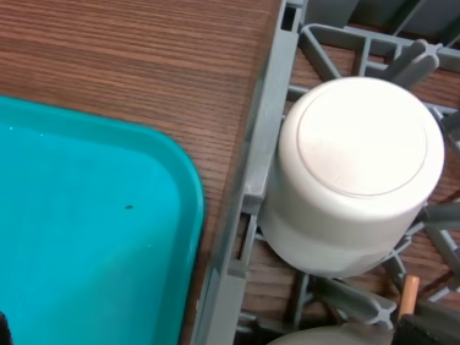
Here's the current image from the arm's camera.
[request] How far apart sideways are the gripper tips and the teal tray near [9, 204], and in what direction, in cm? Roughly is fine.
[reply] left: 12 cm
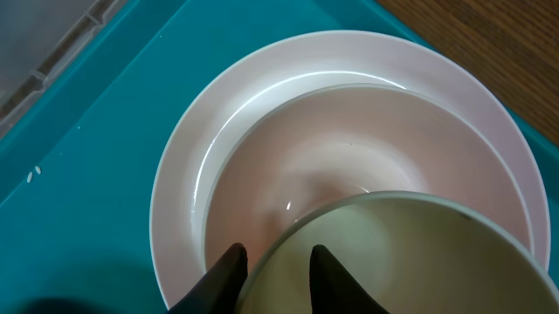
[request] How far apart sideways are the gripper tips and the smooth teal tray near [92, 133], and in what direction, in cm? Roughly is fine.
[reply] left: 11 cm
